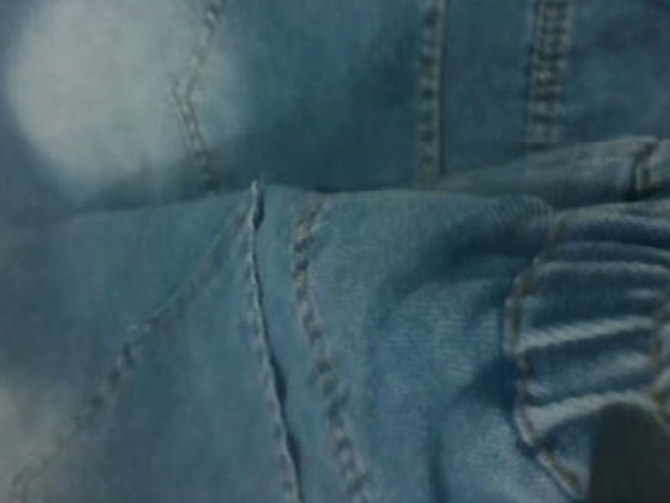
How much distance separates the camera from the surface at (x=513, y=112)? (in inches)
12.7 inches
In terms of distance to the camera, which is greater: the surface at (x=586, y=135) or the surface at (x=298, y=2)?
the surface at (x=298, y=2)
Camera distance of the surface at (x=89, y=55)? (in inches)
18.7 inches
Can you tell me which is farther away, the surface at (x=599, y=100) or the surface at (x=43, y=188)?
the surface at (x=43, y=188)
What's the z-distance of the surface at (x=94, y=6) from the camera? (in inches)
18.7 inches
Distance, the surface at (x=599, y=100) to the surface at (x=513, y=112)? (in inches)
1.2 inches
